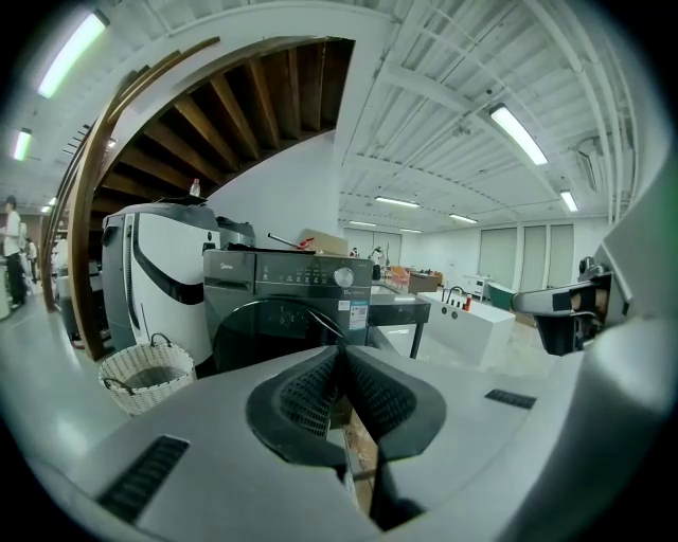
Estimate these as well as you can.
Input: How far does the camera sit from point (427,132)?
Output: around 188.3 centimeters
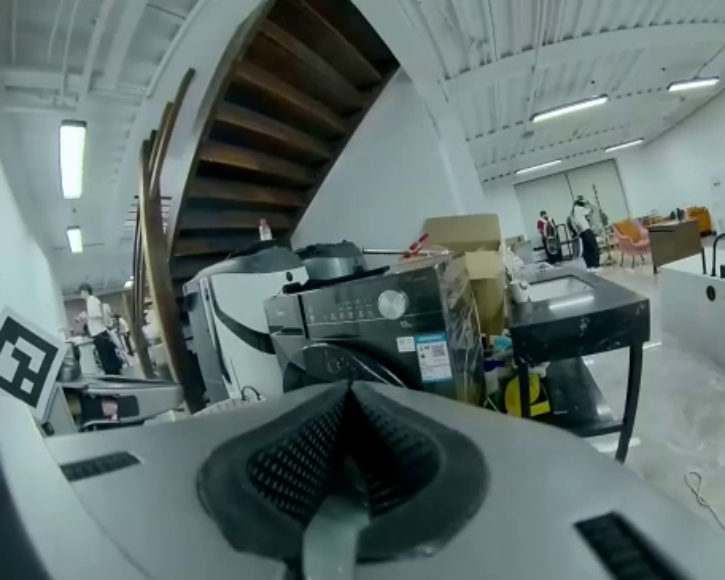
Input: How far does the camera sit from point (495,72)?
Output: around 194.8 centimeters
